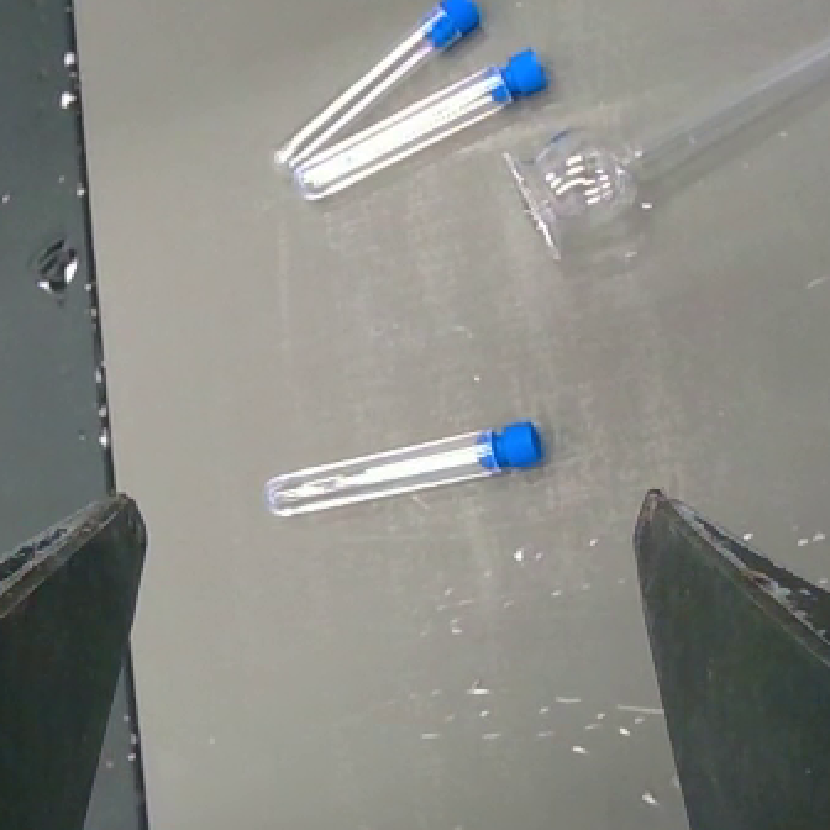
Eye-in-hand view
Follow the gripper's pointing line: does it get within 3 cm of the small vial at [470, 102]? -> no
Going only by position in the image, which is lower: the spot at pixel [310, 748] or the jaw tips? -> the spot at pixel [310, 748]
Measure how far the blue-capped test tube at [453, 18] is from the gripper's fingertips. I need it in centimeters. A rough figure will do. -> 22 cm
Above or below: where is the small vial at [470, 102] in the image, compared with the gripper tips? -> above
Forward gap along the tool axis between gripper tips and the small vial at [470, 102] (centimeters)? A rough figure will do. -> 19 cm
